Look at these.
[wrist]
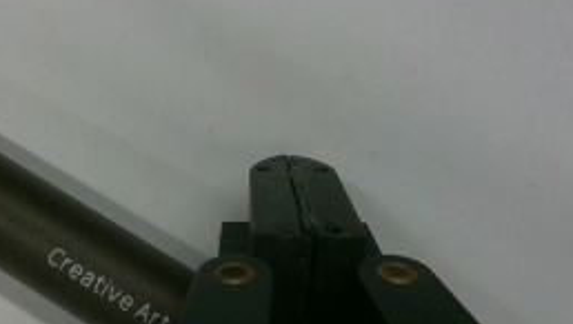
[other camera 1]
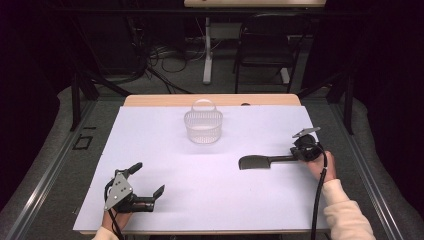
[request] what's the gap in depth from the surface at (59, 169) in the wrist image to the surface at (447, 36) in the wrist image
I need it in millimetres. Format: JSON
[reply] {"answer_mm": 35}
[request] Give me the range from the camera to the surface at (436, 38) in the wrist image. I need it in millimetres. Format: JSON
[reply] {"answer_mm": 140}
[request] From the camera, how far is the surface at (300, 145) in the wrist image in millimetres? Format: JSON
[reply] {"answer_mm": 121}
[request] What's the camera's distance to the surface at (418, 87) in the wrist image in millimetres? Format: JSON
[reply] {"answer_mm": 134}
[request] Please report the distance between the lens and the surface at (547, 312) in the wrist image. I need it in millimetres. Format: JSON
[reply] {"answer_mm": 123}
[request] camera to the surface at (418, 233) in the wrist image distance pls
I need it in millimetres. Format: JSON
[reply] {"answer_mm": 122}
